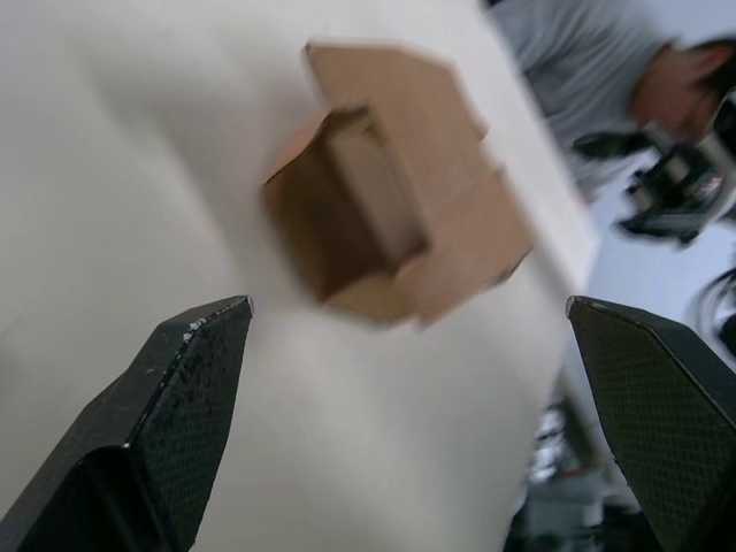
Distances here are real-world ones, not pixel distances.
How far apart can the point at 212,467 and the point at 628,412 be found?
7.2 centimetres

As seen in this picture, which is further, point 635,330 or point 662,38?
point 662,38

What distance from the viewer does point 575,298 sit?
0.329 ft

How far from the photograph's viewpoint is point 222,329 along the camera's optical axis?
80 millimetres

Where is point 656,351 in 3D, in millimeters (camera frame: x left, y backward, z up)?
(-46, -71, -12)

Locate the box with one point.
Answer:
(390, 230)

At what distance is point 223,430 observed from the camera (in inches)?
3.20

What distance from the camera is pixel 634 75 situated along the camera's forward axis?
890 mm

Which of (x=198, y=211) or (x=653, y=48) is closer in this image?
(x=198, y=211)

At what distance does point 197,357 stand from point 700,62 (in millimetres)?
1097

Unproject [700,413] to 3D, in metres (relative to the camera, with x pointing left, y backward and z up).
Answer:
(-0.046, -0.061, -0.019)

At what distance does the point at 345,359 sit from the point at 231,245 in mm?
60

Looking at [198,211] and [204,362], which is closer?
[204,362]

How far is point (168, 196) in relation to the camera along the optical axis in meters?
0.147

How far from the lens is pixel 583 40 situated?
34.07 inches

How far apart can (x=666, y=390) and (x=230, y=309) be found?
0.073m

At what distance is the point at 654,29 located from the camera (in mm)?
877

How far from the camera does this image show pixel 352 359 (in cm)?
17.8
